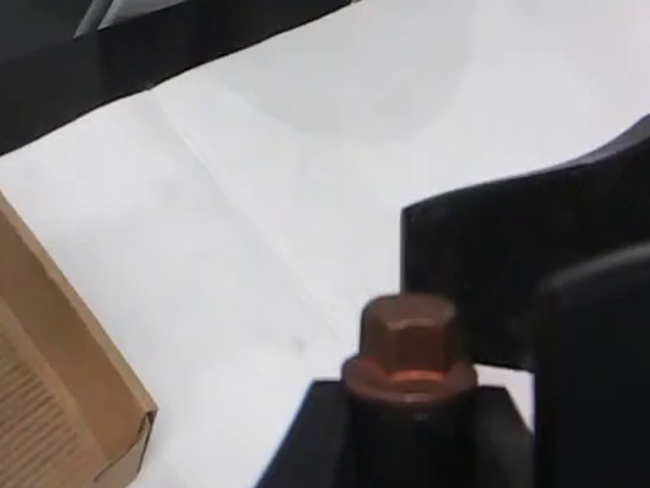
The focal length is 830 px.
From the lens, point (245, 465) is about 15.1 inches away.
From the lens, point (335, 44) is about 24.0 inches away.
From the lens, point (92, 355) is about 14.2 inches away.
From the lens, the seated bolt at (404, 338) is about 4.0 inches away.
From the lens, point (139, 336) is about 16.1 inches away.
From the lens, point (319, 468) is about 3.7 inches away.
